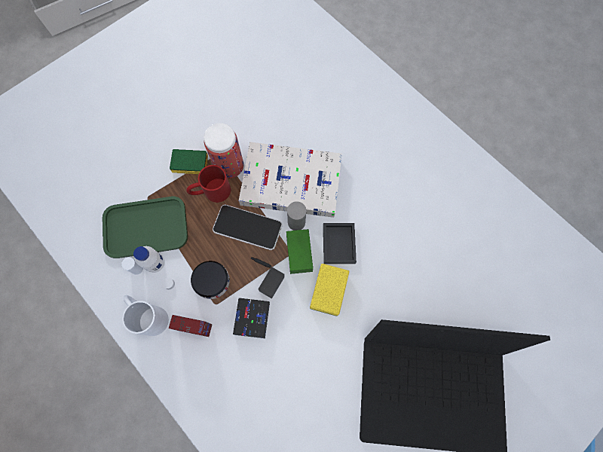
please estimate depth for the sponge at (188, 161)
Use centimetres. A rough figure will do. 105
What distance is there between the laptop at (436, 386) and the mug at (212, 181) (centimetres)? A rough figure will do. 71
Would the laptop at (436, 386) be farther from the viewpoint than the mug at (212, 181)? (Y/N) N
